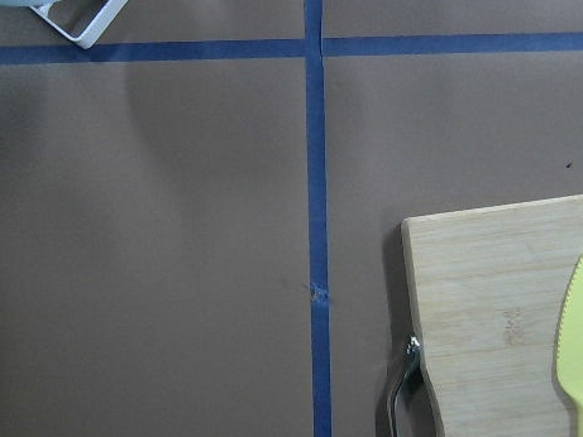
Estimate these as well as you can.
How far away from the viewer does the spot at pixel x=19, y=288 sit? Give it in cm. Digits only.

31.0

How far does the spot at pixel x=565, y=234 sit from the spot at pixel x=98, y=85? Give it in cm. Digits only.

25.5

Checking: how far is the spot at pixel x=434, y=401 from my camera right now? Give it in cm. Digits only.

29.8

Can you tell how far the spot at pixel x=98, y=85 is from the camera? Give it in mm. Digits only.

315

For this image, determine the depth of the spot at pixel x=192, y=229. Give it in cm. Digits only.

31.2

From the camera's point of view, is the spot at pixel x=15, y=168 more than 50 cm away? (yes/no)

No.

